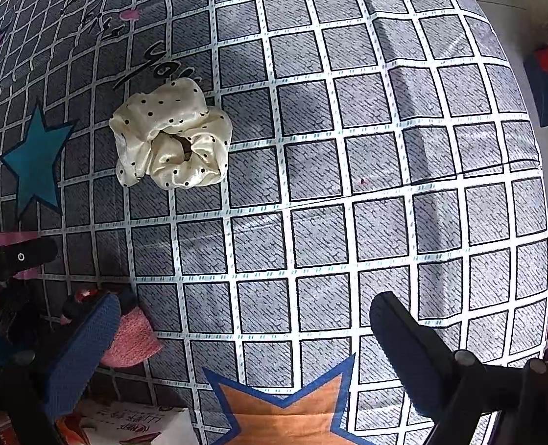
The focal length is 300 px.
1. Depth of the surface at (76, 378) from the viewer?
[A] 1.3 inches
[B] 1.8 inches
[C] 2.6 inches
C
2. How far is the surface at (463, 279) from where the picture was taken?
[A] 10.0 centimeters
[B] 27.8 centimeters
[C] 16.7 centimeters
C
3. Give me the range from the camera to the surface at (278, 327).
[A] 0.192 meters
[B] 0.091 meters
A
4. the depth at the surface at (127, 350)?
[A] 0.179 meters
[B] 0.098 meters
A
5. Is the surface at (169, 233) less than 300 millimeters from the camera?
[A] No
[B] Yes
B
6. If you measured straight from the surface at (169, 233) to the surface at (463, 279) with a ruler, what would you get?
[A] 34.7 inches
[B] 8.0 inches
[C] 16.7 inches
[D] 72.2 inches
B
